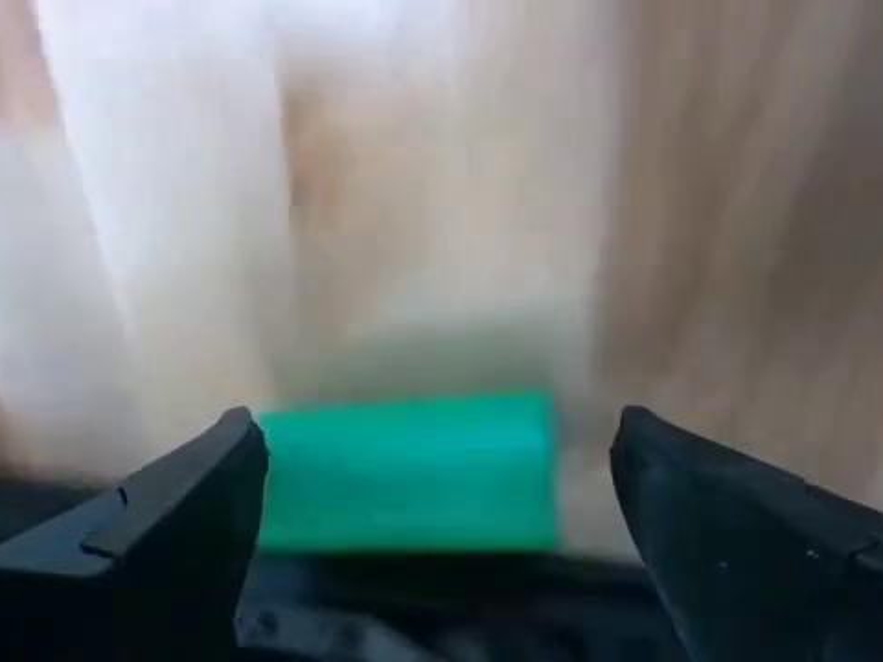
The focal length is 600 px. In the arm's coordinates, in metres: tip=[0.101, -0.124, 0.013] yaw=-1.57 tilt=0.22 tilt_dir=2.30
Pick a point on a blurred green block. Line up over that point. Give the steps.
Blurred green block: at (405, 469)
Where the gripper would land: (438, 440)
Error right in the image: about -0.005 m
Error up in the image: about -0.004 m
Image right, in the arm's axes = (cos(yaw), sin(yaw)) = (cos(-1.57), sin(-1.57)) = (0.001, -1.000)
Image up, in the arm's axes = (-sin(yaw), cos(yaw)) = (1.000, 0.001)
Move = error right * image right + error up * image up = -0.005 * (0.001, -1.000) + (-0.004) * (1.000, 0.001) = (-0.004, 0.005) m
Target = tip + move = (0.101, -0.124) + (-0.004, 0.005) = (0.097, -0.119) m
Length of the move = sqrt((-0.004)^2 + 0.005^2) = 0.006 m
Lined up already (within 0.02 m)? 0.006 < 0.02, so yes
